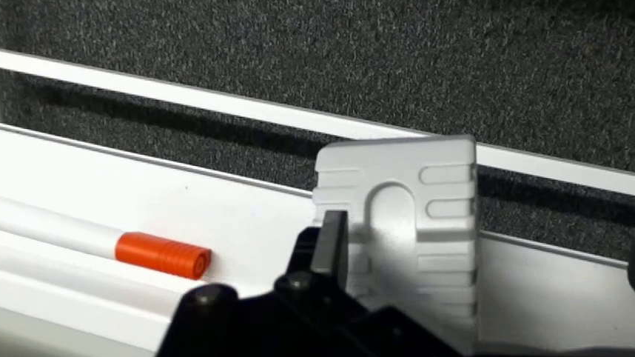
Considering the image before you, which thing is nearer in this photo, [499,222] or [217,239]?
[217,239]

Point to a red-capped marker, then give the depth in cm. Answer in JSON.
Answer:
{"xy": [46, 227], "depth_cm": 27.3}

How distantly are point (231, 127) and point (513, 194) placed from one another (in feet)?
1.758

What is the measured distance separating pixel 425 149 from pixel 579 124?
74.4 centimetres

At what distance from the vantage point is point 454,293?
6.14 inches

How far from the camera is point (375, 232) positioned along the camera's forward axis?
16.7 cm

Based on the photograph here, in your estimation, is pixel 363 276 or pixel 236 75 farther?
pixel 236 75

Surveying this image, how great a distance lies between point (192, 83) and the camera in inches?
38.68

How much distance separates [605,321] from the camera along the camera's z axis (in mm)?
208

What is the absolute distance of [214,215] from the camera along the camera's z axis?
25.5 cm

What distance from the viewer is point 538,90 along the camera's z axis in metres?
0.800

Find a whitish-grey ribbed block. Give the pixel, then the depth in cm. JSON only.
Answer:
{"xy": [391, 211], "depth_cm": 16.5}

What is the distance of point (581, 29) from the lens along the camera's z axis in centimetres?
75.7

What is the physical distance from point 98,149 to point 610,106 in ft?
2.536

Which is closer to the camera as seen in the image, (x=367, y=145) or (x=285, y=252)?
(x=367, y=145)

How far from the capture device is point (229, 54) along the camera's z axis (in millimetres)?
943

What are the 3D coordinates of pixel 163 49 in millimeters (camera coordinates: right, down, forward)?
(-282, -236, 980)

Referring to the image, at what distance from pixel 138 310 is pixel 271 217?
0.274 ft

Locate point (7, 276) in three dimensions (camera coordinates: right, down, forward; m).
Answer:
(-0.161, 0.052, 0.277)
